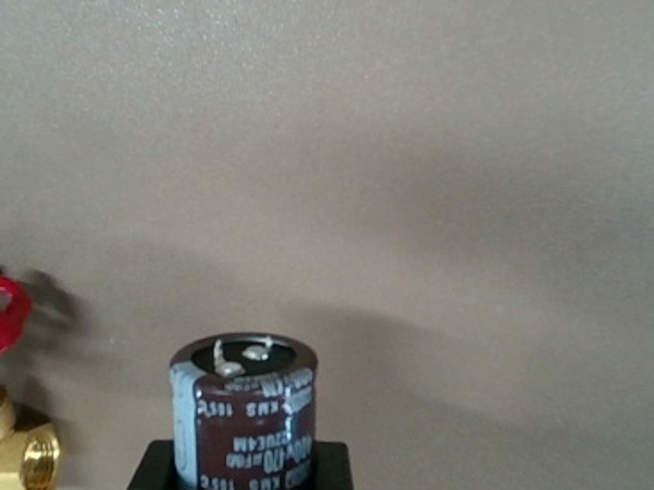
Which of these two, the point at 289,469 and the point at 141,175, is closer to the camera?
the point at 289,469

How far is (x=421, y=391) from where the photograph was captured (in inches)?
8.08

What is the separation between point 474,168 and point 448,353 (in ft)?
0.177

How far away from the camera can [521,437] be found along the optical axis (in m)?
0.206

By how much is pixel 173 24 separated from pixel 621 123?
123 millimetres

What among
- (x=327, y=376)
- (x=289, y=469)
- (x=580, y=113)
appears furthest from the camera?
(x=327, y=376)

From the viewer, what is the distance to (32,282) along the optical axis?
0.210 metres

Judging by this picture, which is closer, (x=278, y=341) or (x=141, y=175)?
(x=278, y=341)

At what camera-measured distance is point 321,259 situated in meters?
0.200

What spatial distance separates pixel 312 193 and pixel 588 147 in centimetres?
7.5

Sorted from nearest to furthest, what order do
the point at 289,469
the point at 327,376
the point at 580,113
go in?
the point at 289,469 < the point at 580,113 < the point at 327,376

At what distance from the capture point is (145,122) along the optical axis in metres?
0.196

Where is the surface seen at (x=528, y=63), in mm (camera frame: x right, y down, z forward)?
(52, -48, 183)

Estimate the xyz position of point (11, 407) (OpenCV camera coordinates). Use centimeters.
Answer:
(-9.7, 5.0, 20.6)

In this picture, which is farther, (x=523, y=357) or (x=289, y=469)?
(x=523, y=357)

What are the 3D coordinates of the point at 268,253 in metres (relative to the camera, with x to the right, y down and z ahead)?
(-0.017, 0.003, 0.201)

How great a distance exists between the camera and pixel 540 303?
0.197 meters

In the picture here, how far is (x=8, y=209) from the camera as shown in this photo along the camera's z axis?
20.5 cm

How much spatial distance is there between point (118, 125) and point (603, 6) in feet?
0.440

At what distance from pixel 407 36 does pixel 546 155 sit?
0.049m

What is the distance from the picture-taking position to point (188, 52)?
0.625ft

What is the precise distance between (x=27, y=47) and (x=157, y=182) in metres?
0.054

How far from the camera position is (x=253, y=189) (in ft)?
0.646
